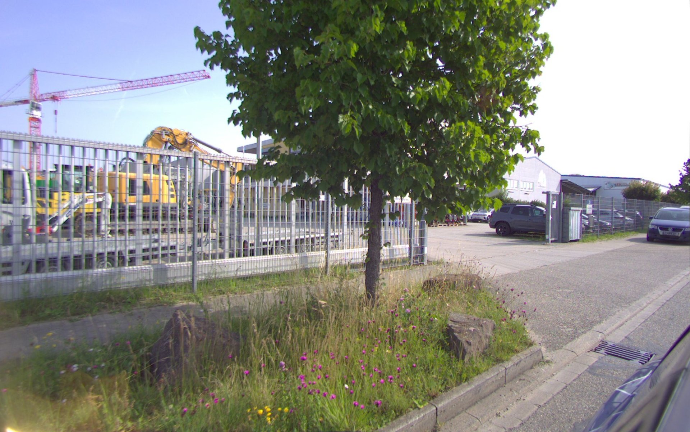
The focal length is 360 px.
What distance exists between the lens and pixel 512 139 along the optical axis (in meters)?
3.32

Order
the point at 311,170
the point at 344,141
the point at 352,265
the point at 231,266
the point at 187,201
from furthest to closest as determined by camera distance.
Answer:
the point at 352,265
the point at 231,266
the point at 187,201
the point at 311,170
the point at 344,141

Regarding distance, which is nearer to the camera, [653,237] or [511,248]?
[511,248]

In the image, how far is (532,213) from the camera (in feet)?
58.9

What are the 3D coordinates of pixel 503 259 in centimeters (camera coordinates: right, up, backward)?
(454, -127, -992)

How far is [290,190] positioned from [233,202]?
2.91 m

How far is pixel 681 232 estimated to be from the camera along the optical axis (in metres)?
15.9

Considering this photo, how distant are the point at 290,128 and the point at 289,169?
491 millimetres

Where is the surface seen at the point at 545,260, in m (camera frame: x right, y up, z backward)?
(5.80, -1.32, -10.06)

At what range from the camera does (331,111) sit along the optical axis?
2.65m

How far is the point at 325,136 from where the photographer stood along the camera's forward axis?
2934 millimetres

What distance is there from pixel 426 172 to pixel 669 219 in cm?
2032

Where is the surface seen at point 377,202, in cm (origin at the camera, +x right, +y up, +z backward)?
(45, 11, -429)

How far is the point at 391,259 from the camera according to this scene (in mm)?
9054

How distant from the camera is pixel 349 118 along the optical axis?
255cm

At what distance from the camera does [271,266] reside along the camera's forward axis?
6.42 m

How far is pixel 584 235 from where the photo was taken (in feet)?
53.3

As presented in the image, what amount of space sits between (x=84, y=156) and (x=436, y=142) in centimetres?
424

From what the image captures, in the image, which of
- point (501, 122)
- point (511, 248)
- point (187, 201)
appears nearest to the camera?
point (501, 122)

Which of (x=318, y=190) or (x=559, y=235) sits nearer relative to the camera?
(x=318, y=190)

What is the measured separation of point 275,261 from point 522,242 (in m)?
12.0

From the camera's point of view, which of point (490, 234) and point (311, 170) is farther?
point (490, 234)

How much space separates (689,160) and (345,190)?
3243 cm
